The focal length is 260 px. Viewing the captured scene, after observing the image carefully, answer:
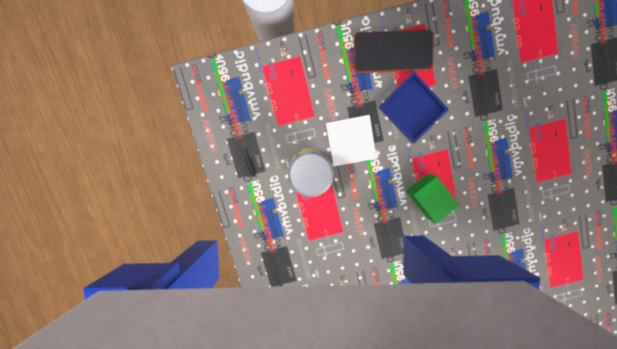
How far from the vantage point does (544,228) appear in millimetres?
515

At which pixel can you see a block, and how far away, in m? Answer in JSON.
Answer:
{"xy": [432, 198], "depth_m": 0.464}

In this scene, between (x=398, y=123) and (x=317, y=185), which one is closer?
(x=317, y=185)

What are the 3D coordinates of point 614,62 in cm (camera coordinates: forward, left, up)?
(47.5, -56.3, 20.5)

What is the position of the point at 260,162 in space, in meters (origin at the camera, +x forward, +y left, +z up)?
(0.482, 0.089, 0.022)

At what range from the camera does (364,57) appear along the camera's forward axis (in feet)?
1.49

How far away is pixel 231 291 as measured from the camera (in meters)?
0.07

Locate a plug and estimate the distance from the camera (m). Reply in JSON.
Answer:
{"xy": [249, 164], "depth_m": 0.472}

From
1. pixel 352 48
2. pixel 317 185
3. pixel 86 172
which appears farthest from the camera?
pixel 86 172

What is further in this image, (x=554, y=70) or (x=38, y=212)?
(x=38, y=212)

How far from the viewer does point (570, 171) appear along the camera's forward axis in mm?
501

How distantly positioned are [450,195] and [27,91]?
5.659 feet

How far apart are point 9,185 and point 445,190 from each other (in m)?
1.82

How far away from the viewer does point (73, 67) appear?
1.16 metres

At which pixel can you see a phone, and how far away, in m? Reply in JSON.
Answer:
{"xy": [393, 51], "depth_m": 0.454}

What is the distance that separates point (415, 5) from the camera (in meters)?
0.45

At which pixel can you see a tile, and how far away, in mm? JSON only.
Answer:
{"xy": [351, 140], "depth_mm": 479}

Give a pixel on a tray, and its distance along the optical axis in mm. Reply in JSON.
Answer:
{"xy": [413, 107], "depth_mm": 473}

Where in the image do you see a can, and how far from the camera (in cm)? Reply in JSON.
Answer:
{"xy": [310, 173], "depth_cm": 36.4}

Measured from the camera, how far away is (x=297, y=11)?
114.8 centimetres

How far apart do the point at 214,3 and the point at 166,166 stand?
0.77m

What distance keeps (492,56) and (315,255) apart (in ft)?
1.62

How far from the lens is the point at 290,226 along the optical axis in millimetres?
501
